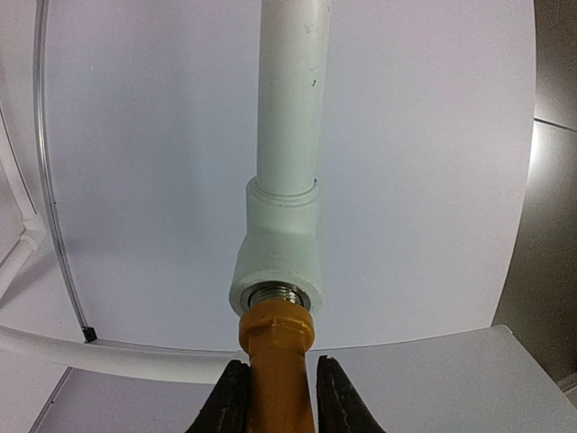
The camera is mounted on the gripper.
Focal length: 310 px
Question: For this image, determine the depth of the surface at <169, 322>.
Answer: about 56.4 cm

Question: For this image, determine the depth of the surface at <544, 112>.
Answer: about 49.3 cm

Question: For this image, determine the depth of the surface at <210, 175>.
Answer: about 47.7 cm

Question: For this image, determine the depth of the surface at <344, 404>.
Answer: about 6.6 cm

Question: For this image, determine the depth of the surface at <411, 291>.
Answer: about 56.2 cm

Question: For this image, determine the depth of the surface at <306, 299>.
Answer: about 11.1 cm

